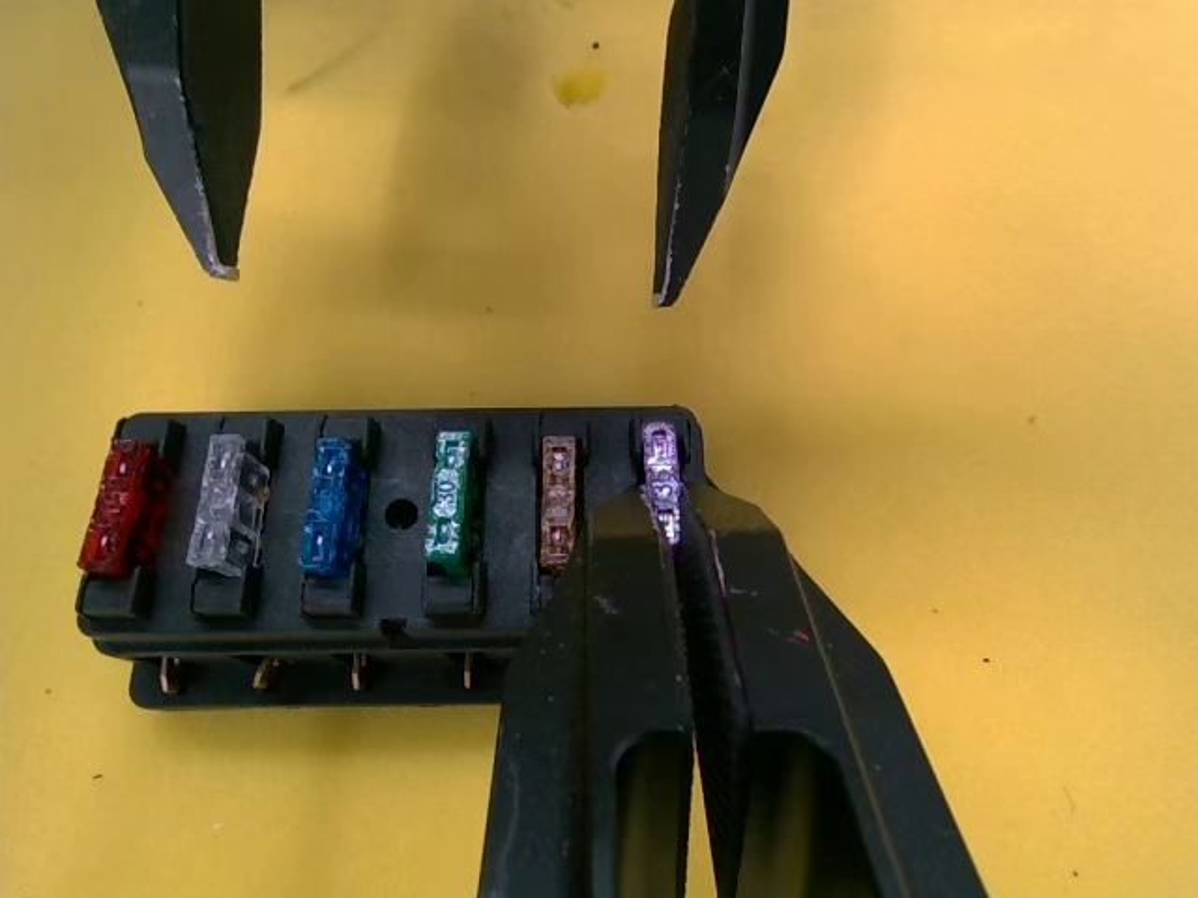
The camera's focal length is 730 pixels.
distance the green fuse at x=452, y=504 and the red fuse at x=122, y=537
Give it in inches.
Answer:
About 2 in
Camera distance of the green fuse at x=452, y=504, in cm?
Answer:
About 10 cm
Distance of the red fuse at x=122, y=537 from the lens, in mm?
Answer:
About 97 mm
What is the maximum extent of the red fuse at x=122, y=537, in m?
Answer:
About 0.02 m
